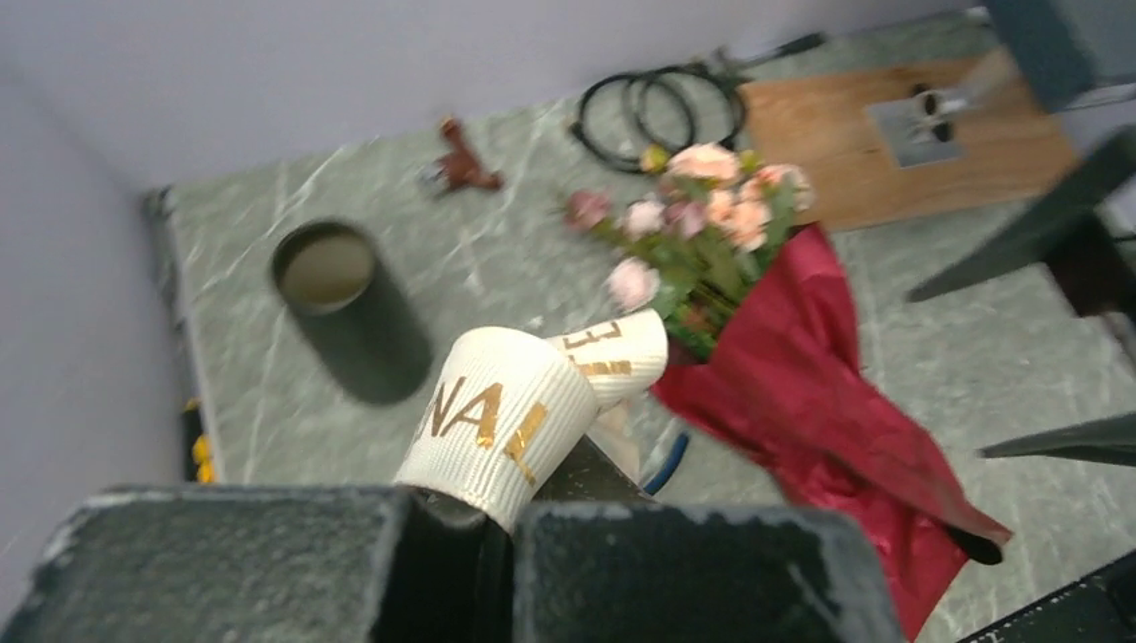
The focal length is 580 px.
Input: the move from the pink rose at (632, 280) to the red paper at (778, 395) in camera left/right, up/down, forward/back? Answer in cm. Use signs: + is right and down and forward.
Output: (+12.1, +10.7, -7.2)
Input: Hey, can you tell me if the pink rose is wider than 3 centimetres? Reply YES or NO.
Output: YES
